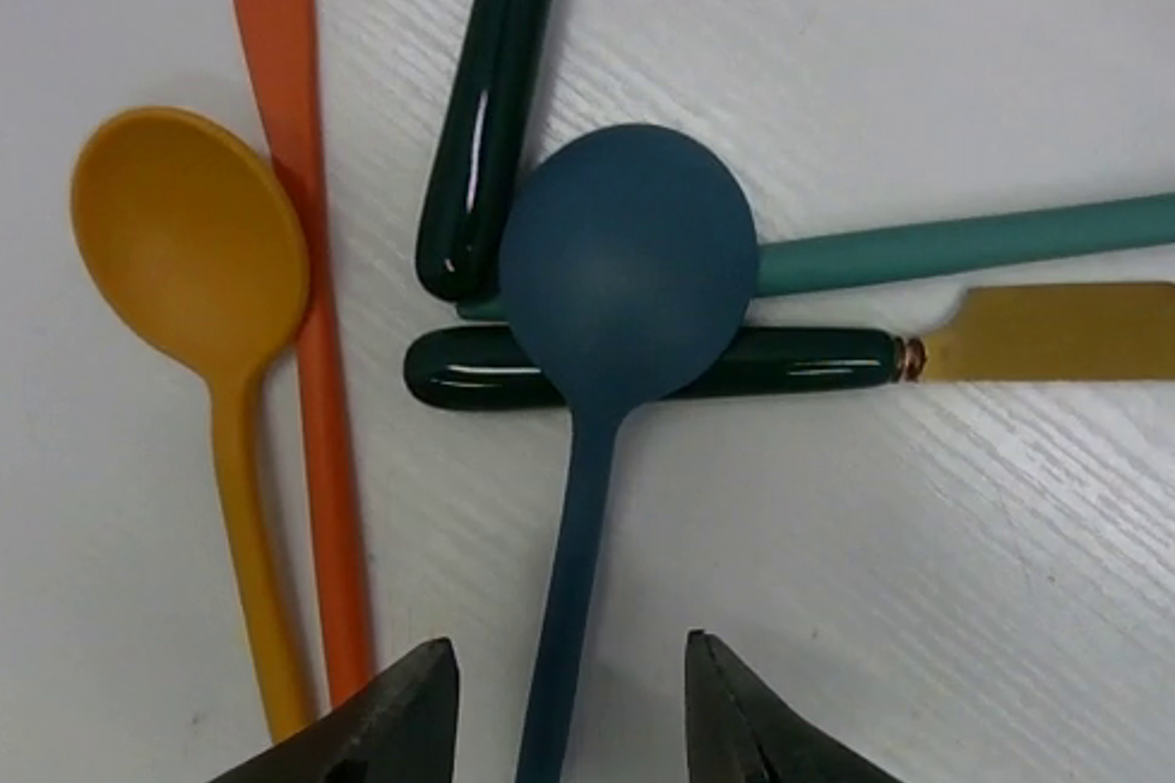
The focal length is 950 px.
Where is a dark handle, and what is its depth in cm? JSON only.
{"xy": [479, 157], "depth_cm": 14.9}
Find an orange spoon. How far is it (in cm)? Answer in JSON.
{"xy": [344, 575], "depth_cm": 17.3}
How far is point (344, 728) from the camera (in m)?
0.103
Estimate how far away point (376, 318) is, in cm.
16.5
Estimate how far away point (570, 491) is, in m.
0.162
